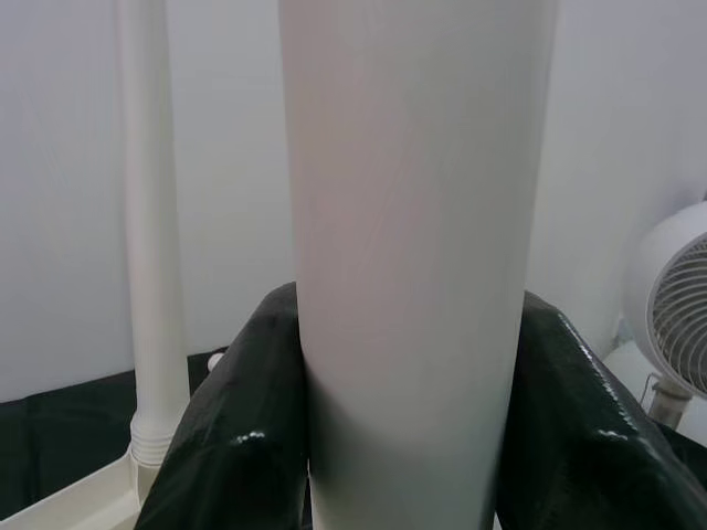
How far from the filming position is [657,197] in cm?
84.6

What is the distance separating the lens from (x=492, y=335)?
6.0 cm

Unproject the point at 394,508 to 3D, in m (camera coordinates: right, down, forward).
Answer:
(0.005, 0.036, 0.066)

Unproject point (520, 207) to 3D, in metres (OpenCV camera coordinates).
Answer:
(0.021, -0.007, 0.059)

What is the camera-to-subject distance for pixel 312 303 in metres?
0.063

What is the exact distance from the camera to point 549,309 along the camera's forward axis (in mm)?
71

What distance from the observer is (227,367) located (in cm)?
6.1

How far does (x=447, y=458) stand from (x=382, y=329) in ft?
0.070

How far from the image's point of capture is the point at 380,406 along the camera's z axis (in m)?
0.060

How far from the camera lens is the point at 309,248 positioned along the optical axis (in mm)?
61

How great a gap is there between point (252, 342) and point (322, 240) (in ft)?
0.061

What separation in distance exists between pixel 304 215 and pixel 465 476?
0.043 metres

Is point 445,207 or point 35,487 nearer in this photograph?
point 445,207

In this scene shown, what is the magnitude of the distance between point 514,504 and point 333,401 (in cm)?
2.9

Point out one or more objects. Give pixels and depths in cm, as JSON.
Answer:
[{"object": "white table leg", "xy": [415, 220], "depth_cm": 5.5}]

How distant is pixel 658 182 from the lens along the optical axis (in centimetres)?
84.0
